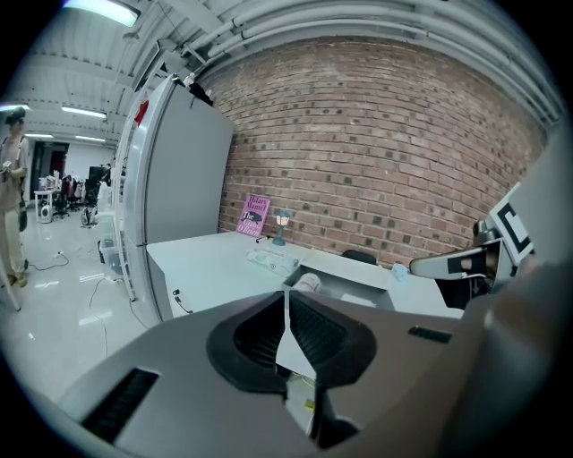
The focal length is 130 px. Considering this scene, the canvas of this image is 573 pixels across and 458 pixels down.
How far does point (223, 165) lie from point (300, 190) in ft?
1.825

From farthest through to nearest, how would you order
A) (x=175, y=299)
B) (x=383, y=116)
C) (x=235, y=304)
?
(x=383, y=116)
(x=175, y=299)
(x=235, y=304)

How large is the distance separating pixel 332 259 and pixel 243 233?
1.847 feet

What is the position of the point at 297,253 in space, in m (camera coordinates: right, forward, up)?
(0.058, 0.654, -0.130)

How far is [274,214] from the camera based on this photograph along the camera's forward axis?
2.671 feet

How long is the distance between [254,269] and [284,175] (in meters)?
0.571

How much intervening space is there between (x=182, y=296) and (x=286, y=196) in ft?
2.252

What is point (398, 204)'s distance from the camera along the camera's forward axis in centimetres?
55.4

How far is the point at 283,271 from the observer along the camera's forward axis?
0.403 metres

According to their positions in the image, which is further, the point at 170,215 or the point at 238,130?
the point at 238,130

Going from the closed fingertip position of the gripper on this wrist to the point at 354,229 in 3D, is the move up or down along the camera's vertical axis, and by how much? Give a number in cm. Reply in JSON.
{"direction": "up", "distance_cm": 4.2}

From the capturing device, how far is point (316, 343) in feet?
0.226

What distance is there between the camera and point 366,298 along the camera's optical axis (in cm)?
29.7

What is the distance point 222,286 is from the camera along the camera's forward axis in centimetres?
30.3

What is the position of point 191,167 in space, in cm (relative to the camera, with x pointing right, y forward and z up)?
(-51.9, 61.9, 32.7)

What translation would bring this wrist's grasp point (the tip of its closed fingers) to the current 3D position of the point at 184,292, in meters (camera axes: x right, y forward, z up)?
(-0.236, 0.137, -0.094)

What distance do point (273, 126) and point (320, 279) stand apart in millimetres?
922

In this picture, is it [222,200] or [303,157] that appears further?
[222,200]

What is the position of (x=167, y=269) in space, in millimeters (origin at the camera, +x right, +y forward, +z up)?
(-331, 299, -120)

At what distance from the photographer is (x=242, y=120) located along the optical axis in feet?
2.797

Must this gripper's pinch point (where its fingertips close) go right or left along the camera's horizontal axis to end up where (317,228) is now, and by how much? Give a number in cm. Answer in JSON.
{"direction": "right", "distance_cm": 16.4}

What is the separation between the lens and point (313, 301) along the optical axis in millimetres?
83

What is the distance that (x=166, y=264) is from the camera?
1.046ft

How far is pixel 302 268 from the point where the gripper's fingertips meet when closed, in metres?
0.260

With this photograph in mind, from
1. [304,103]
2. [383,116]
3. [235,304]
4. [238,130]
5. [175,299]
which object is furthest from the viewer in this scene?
[238,130]
